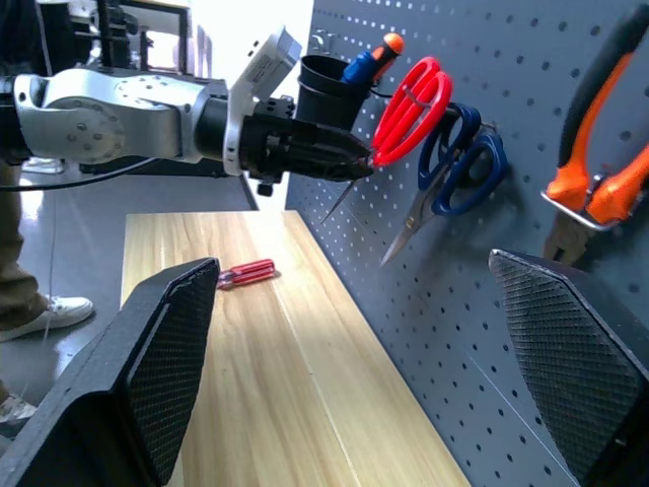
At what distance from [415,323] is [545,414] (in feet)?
1.14

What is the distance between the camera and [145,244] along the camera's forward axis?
22.89 inches

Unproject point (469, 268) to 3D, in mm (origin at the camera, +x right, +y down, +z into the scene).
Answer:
(126, 22, 338)

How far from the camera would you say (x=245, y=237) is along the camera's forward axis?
0.64m

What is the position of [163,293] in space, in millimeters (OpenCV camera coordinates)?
(-29, 10, 74)

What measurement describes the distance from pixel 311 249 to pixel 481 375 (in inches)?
13.90

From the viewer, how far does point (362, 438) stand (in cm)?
36.7

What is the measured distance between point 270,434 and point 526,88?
0.34 m

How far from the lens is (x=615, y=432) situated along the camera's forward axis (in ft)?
0.21

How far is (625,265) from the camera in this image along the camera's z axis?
22.2 cm

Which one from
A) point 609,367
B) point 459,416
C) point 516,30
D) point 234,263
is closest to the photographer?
point 609,367

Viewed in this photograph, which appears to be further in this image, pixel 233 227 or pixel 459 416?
pixel 233 227

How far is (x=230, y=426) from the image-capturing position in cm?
35.5

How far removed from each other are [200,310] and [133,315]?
20 millimetres

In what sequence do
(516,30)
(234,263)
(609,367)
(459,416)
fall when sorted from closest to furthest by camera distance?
(609,367), (516,30), (459,416), (234,263)

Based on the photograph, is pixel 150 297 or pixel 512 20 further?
pixel 512 20

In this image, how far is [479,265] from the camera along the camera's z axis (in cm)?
32.7

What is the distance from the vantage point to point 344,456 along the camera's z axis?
0.35 metres

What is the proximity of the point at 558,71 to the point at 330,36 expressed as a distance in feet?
1.27

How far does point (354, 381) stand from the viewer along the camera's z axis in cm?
42.2

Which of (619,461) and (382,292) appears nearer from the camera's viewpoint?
(619,461)

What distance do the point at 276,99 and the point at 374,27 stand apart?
0.22 metres

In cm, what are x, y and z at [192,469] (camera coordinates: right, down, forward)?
(-10.3, 18.3, 31.8)
